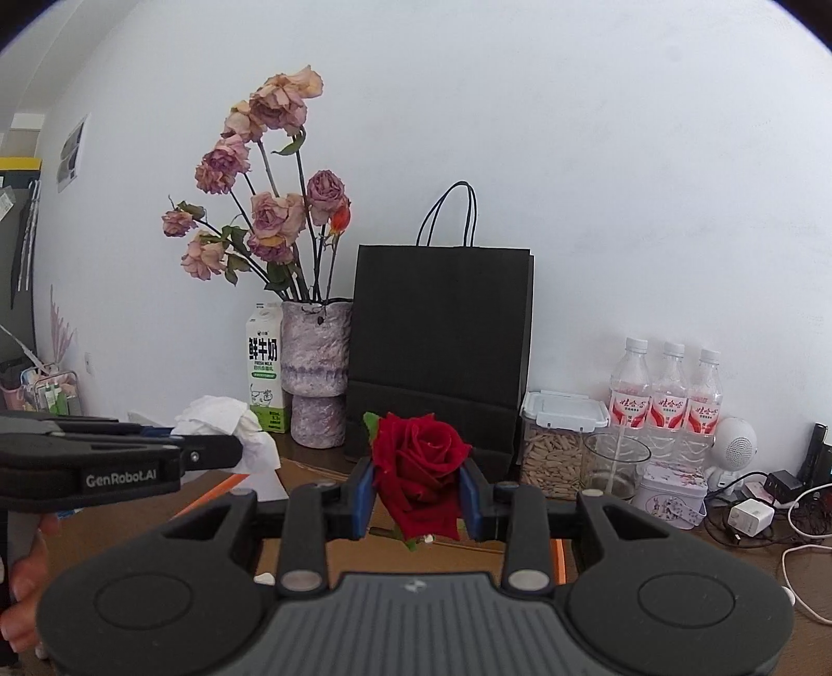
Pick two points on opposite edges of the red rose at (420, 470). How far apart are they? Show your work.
Real size ≈ 4.3 cm
Edges: (420, 537), (421, 417)
Apparent size = √((421 − 420)² + (537 − 417)²) = 120 px
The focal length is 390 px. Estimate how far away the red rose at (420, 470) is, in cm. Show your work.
Distance from the camera = focal length × real size ÷ apparent size = 390 × 4.3 ÷ 120 = 14.0 cm
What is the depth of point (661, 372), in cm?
47.8
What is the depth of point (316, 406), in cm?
61.0
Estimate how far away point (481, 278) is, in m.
0.472
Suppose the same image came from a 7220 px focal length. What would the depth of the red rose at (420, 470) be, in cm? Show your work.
Distance from the camera = focal length × real size ÷ apparent size = 7220 × 4.3 ÷ 120 = 258.7 cm
